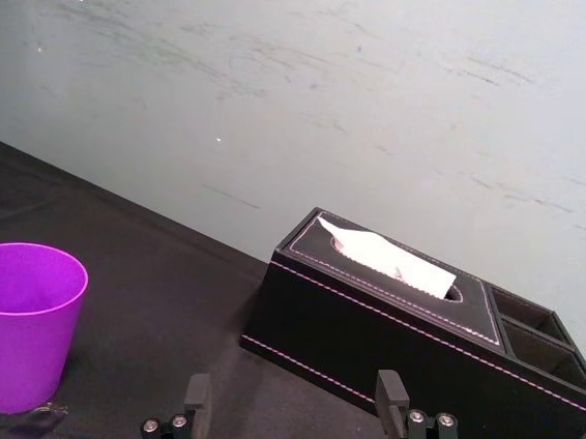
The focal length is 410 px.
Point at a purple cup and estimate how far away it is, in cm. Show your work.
Location: (17, 294)
Opposite edges: (6, 243), (47, 399)
Size in pixels = sqrt((47 - 6)^2 + (399 - 243)^2) = 161 px
Actual size: about 9.3 cm
Depth = focal length * actual size / size in pixels = 410 * 9.3 / 161 = 23.7 cm
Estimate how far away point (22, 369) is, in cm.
20.8
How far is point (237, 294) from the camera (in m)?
0.402
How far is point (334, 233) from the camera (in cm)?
35.1
